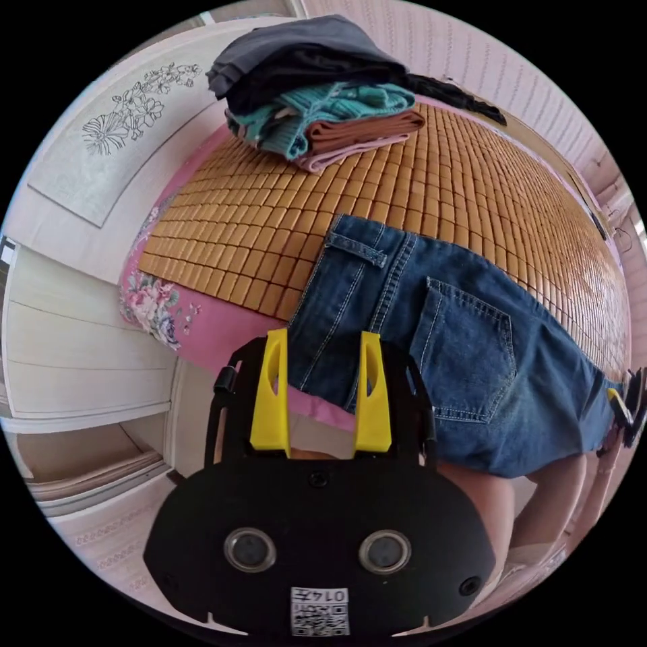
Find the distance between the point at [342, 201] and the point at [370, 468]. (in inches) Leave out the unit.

12.6

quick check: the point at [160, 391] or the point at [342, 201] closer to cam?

point at [342, 201]

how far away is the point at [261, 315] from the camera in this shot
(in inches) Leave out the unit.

9.6

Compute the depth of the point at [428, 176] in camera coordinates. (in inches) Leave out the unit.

9.9

